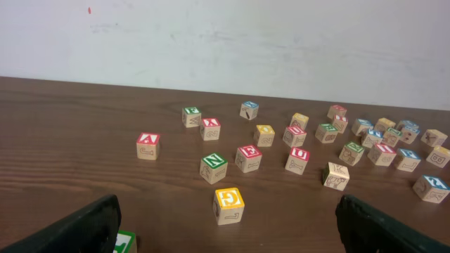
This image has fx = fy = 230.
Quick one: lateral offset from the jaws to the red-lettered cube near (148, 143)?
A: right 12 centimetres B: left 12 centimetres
B: left 12 centimetres
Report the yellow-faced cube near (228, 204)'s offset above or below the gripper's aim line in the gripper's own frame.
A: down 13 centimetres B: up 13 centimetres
A: down 13 centimetres
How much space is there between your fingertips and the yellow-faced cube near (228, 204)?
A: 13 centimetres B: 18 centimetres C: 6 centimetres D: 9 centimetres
B: 18 centimetres
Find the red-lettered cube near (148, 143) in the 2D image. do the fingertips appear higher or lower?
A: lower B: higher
A: lower
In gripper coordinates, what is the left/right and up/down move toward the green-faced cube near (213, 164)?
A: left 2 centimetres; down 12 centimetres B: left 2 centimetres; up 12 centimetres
A: left 2 centimetres; down 12 centimetres
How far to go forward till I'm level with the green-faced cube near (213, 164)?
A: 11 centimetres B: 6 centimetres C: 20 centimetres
C: 20 centimetres
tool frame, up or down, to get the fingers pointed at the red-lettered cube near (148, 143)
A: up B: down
B: down
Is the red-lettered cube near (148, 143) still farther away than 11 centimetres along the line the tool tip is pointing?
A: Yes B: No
A: Yes
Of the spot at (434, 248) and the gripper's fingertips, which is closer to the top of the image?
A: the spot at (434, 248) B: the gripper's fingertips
B: the gripper's fingertips
